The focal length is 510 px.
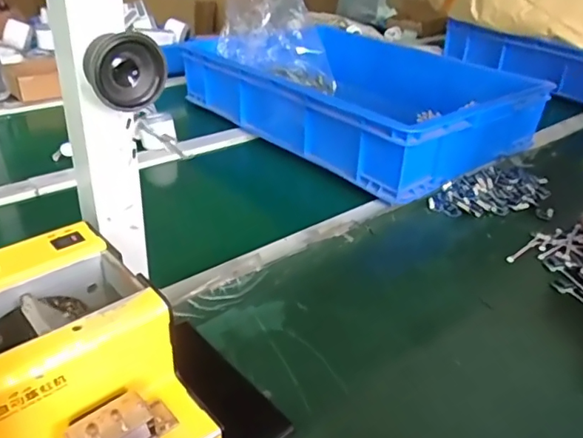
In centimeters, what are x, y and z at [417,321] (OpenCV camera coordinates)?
(13.3, 10.8, 53.6)

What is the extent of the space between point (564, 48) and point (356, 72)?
0.485 metres

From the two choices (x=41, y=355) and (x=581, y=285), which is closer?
(x=41, y=355)

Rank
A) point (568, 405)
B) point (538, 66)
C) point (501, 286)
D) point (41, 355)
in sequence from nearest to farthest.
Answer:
point (41, 355) → point (568, 405) → point (501, 286) → point (538, 66)

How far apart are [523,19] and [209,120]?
0.806m

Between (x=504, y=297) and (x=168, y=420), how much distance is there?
411 millimetres

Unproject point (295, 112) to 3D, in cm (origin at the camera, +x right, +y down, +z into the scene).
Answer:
(0.7, -17.0, 81.5)

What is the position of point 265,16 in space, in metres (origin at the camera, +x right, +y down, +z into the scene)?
(-0.053, -0.406, 1.019)

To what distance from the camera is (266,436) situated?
40.8cm

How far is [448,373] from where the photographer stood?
48.6 cm

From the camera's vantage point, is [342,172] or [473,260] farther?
[342,172]

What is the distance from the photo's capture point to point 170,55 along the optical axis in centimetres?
103.4

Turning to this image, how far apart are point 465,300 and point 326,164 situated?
0.336 meters

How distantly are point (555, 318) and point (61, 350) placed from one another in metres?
0.498

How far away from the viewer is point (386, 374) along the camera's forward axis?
1.585ft

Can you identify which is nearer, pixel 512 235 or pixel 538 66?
pixel 512 235

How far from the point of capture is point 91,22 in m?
0.351

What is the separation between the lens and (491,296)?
57.3cm

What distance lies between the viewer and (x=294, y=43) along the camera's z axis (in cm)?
106.1

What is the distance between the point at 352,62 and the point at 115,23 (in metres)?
0.836

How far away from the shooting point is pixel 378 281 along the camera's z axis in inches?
23.02

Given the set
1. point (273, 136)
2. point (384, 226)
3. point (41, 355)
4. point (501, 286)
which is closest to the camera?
point (41, 355)

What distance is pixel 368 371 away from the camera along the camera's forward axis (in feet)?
1.577
